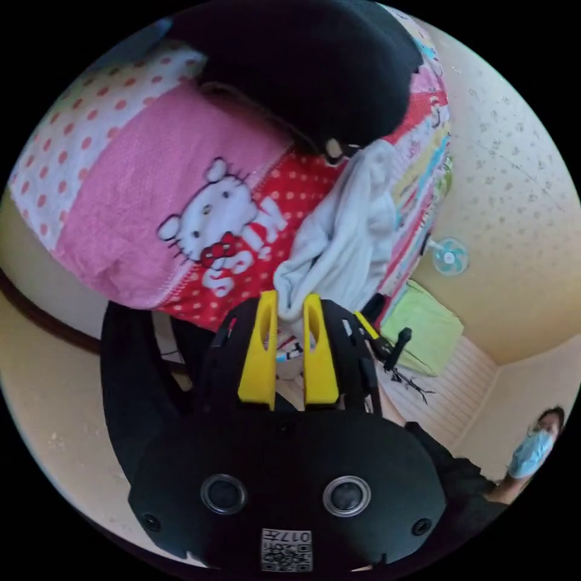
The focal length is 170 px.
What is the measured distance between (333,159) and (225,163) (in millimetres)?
139

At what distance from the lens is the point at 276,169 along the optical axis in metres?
0.131

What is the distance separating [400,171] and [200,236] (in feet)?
1.430

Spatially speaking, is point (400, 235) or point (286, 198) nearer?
point (286, 198)

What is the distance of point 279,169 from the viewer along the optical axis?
133 millimetres

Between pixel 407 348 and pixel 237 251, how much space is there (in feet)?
7.611

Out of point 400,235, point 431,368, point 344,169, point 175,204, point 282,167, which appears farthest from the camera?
point 431,368

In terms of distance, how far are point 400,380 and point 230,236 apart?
101.89 inches

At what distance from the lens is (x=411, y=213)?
54.4cm

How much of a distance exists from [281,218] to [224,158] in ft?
0.263

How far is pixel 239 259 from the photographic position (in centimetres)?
15.4

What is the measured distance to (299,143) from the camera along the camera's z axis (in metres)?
0.129

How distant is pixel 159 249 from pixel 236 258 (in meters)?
0.069

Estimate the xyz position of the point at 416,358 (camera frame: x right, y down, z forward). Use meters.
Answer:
(1.529, 0.791, 1.715)

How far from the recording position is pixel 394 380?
6.226 ft

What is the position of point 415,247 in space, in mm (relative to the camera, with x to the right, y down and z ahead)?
(835, -328, 965)

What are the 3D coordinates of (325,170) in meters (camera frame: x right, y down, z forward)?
(0.038, -0.148, 0.170)

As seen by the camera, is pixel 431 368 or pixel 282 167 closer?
pixel 282 167

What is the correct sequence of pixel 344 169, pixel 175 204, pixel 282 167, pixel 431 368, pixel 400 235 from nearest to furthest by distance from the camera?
pixel 175 204, pixel 282 167, pixel 344 169, pixel 400 235, pixel 431 368

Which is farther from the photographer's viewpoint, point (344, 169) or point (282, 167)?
point (344, 169)

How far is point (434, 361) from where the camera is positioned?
160.1cm

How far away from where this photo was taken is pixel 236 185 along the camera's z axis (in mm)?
116

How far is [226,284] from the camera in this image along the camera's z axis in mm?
159
